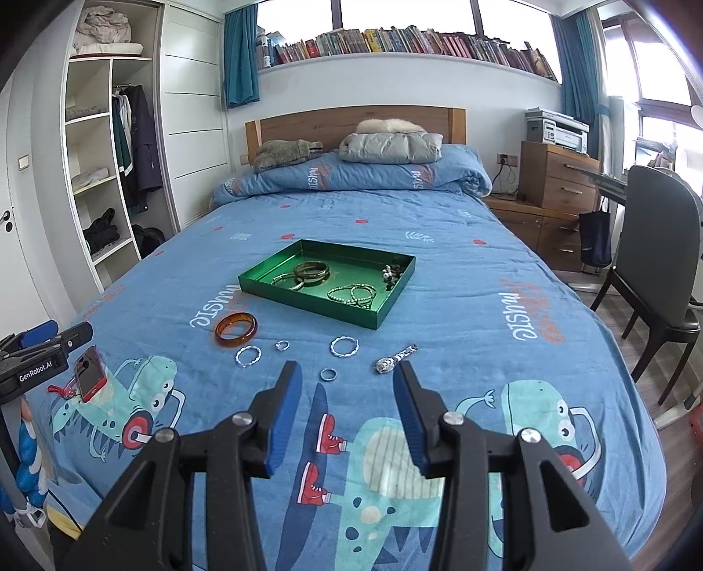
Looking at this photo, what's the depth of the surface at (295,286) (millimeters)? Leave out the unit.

515

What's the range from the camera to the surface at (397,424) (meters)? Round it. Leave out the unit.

0.27

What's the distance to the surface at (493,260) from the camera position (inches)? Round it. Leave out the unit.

24

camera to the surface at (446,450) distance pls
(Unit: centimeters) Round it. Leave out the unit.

7

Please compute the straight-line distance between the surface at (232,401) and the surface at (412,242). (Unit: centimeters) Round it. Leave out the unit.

59

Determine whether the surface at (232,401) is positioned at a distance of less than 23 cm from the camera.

no

